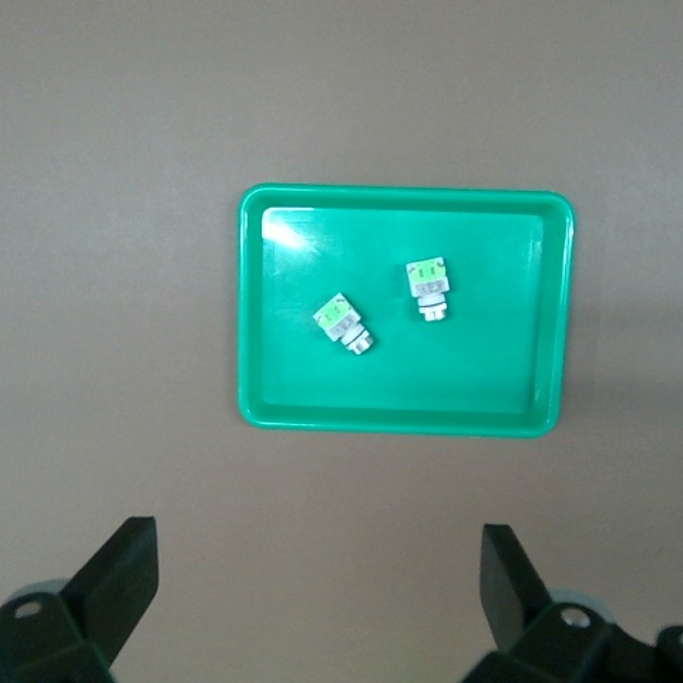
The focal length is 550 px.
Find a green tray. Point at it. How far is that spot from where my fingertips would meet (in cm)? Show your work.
Where the fingertips would meet: at (319, 556), depth ~ 16.4 cm
Green tray: at (474, 373), depth ~ 59.8 cm
Ahead = object depth - fingertip depth = 59.8 - 16.4 = 43.4 cm
Right of the fingertips ~ 14.0 cm
Down from the fingertips ~ -3.4 cm
Straight-line distance = sqrt(ahead**2 + right**2 + down**2) = sqrt(43.4**2 + 14.0**2 + (-3.4)**2) = 45.7 cm
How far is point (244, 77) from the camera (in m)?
0.557
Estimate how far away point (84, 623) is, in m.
0.113
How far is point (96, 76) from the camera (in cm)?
56.0
